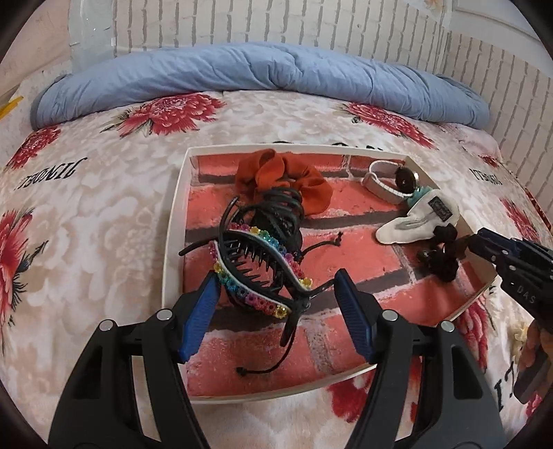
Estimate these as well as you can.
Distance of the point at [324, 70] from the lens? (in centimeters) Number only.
51.1
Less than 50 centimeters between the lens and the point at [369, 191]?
yes
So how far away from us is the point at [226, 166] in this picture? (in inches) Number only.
9.6
